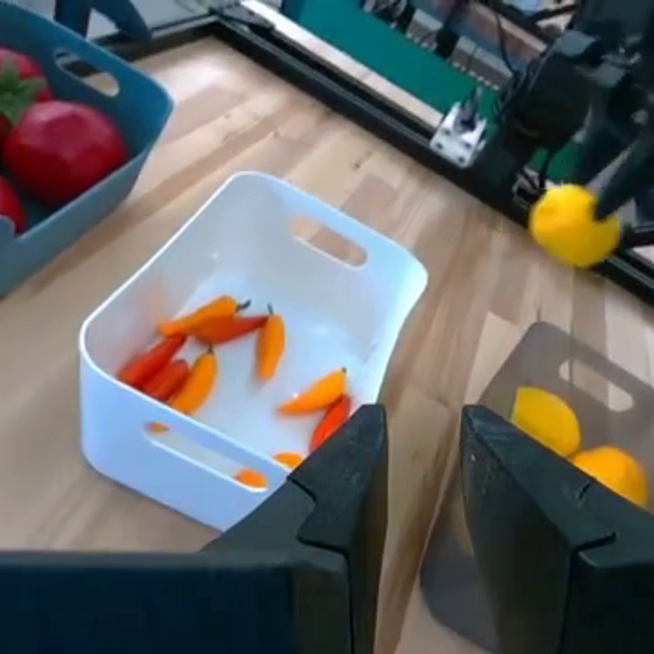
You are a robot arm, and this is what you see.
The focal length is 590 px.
### Does the width of the yellow lemon @ x=576, y=237 exceed 0.03m?
Yes

### What's the camera's distance to the white basket @ x=235, y=254? Reply in plain English.
About 0.404m.

### Let me know the length of the yellow lemon @ x=576, y=237. Reply in plain English.
I'd put the yellow lemon @ x=576, y=237 at 0.060m.

### what is distance of the yellow lemon @ x=576, y=237 to the camera
Reply in plain English.
Somewhere near 0.397m.

